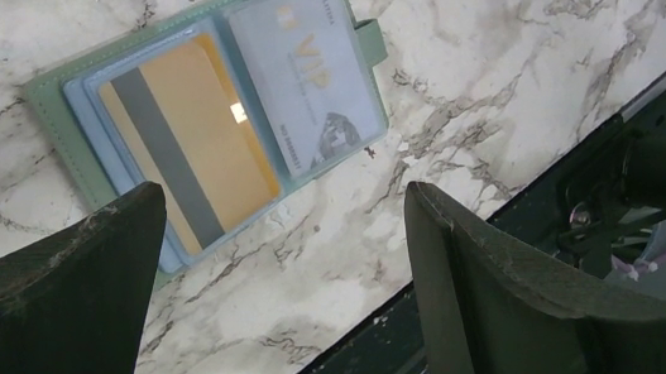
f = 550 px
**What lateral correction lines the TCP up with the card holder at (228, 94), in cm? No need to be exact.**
3 centimeters left, more or less.

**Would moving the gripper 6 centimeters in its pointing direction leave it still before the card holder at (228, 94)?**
Yes.

